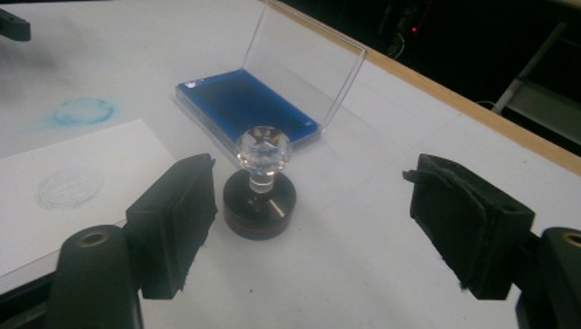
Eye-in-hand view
Operator: What's the camera's distance to the round stamp seen at (262, 185) (centimetres)? Leave out the unit.
Robot: 19.7
Operator: What's the camera depth reading for pixel (140, 85) (centimetres)? Leave out the unit.
Robot: 32.8
Operator: For this image, is the camera closer to pixel (436, 144) or not, when compared with pixel (156, 163)?
Robot: no
Operator: Which one's further back, pixel (248, 128) or pixel (384, 102)?
Robot: pixel (384, 102)
Operator: Pixel (335, 299) nearer to the lens than pixel (476, 34)?
Robot: yes
